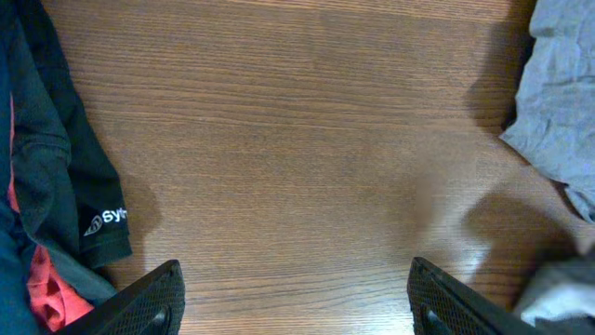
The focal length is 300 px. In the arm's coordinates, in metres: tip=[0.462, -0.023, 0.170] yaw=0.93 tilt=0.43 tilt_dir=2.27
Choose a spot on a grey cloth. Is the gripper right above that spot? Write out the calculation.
Grey cloth: pixel (550, 135)
Where the gripper would land: (275, 198)
Error right in the picture ≈ 0.260 m
Error up in the picture ≈ 0.061 m
Picture right, in the arm's axes = (cos(yaw), sin(yaw)) = (cos(0.93), sin(0.93)) = (0.598, 0.802)
Picture up, in the arm's axes = (-sin(yaw), cos(yaw)) = (-0.802, 0.598)
Move = error right * picture right + error up * picture up = 0.260 * (0.598, 0.802) + 0.061 * (-0.802, 0.598) = (0.107, 0.245) m
New position = tip + move = (0.462, -0.023) + (0.107, 0.245) = (0.569, 0.222) m
Length of the move = sqrt(0.107^2 + 0.245^2) = 0.267 m
Lined up (within 0.02 m)? 0.267 >= 0.02, so no
